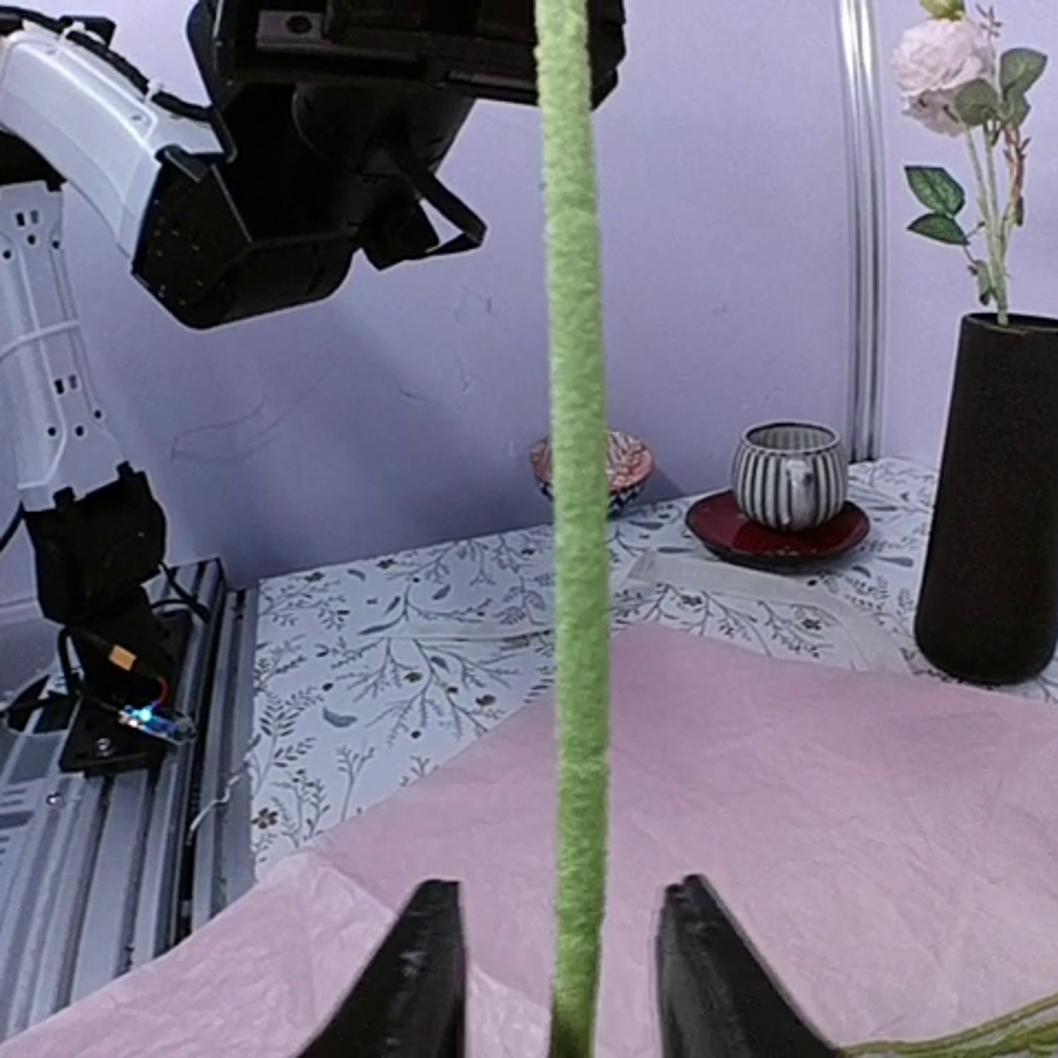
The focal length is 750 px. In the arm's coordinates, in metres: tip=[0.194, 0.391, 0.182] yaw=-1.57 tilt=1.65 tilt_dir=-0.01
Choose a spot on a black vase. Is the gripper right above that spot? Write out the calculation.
Black vase: pixel (992, 600)
Spot straight below the gripper: below the picture
Offset right in the picture ≈ 0.246 m
Offset up in the picture ≈ 0.269 m
Picture right, in the arm's axes = (cos(yaw), sin(yaw)) = (cos(-1.57), sin(-1.57)) = (0.001, -1.000)
Picture up, in the arm's axes = (-sin(yaw), cos(yaw)) = (1.000, 0.001)
Move = offset right · picture right + offset up · picture up = 0.246 · (0.001, -1.000) + 0.269 · (1.000, 0.001) = (0.269, -0.246) m
Target = tip + move = (0.194, 0.391) + (0.269, -0.246) = (0.463, 0.145) m
Length of the move = √(0.269² + (-0.246)²) = 0.365 m
Lined up (within 0.02 m)? 0.365 ≥ 0.02, so no
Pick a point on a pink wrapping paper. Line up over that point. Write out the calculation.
Pink wrapping paper: pixel (933, 854)
Spot straight below the gripper: below the picture
Offset right in the picture ≈ 0.159 m
Offset up in the picture ≈ 0.145 m
Picture right, in the arm's axes = (cos(yaw), sin(yaw)) = (cos(-1.57), sin(-1.57)) = (0.001, -1.000)
Picture up, in the arm's axes = (-sin(yaw), cos(yaw)) = (1.000, 0.001)
Move = offset right · picture right + offset up · picture up = 0.159 · (0.001, -1.000) + 0.145 · (1.000, 0.001) = (0.145, -0.159) m
Target = tip + move = (0.194, 0.391) + (0.145, -0.159) = (0.339, 0.232) m
Length of the move = √(0.145² + (-0.159)²) = 0.215 m
Lined up to begin with (within 0.02 m)? 0.215 ≥ 0.02, so no
